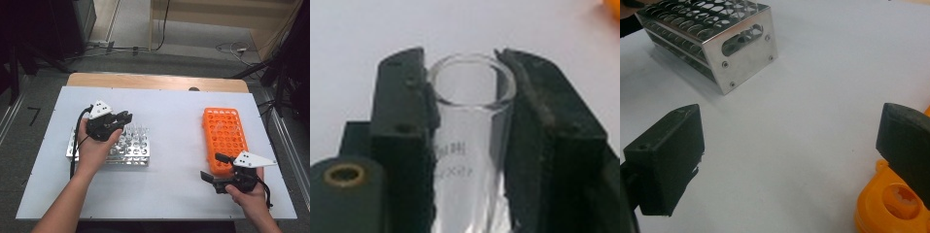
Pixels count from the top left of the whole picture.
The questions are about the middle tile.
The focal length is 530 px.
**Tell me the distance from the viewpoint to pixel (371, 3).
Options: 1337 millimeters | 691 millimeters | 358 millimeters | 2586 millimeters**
358 millimeters

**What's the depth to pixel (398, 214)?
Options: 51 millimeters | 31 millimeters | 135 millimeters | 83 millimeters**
83 millimeters

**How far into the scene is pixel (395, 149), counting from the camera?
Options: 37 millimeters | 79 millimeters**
79 millimeters

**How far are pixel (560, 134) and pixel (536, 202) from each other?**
12 millimeters.

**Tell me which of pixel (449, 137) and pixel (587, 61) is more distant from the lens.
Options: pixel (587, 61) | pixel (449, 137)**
pixel (587, 61)

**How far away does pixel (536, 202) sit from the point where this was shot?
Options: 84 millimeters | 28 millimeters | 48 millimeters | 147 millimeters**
84 millimeters

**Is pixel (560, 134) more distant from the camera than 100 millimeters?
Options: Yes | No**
No

